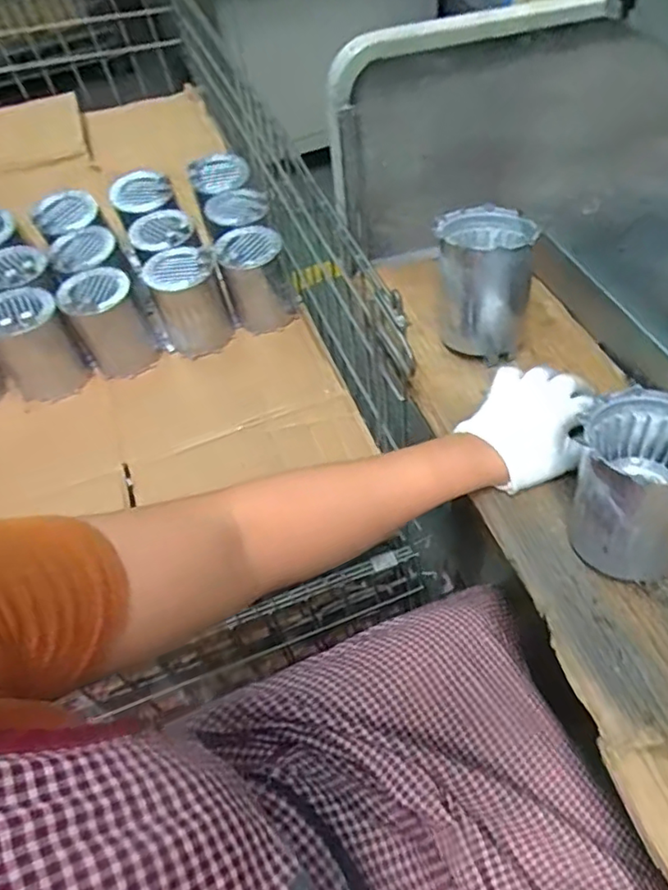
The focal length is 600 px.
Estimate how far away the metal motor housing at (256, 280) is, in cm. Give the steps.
Opposite edges: (242, 228), (271, 332)
Actual size ≈ 15.1 cm
Size in the image = √((271 - 242)² + (332 - 228)²) = 108 px
Depth = focal length × actual size / size in the image = 600 × 15.1 / 108 = 83.9 cm
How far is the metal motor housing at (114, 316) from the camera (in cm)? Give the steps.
Opposite edges: (85, 271), (132, 376)
Actual size ≈ 15.4 cm
Size in the image = √((132 - 85)² + (376 - 271)²) = 115 px
Depth = focal length × actual size / size in the image = 600 × 15.4 / 115 = 80.3 cm
